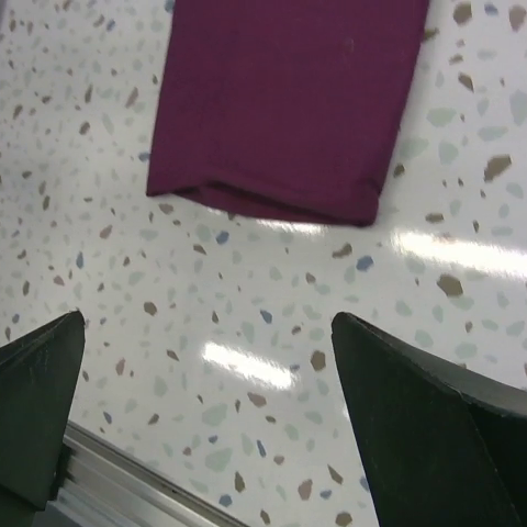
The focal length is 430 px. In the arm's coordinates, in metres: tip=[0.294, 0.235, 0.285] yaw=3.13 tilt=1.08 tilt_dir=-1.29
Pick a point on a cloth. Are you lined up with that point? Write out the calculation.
Cloth: at (282, 99)
Spot straight below the gripper: (353, 324)
Error right in the picture ≈ -0.049 m
Error up in the picture ≈ 0.208 m
Picture right, in the arm's axes = (cos(yaw), sin(yaw)) = (cos(3.13), sin(3.13)) = (-1.000, 0.012)
Picture up, in the arm's axes = (-sin(yaw), cos(yaw)) = (-0.012, -1.000)
Move = error right * picture right + error up * picture up = -0.049 * (-1.000, 0.012) + 0.208 * (-0.012, -1.000) = (0.047, -0.209) m
New position = tip + move = (0.294, 0.235) + (0.047, -0.209) = (0.341, 0.026) m
Distance to move = sqrt(0.047^2 + (-0.209)^2) = 0.214 m
Lined up (within 0.02 m)? 0.214 >= 0.02, so no
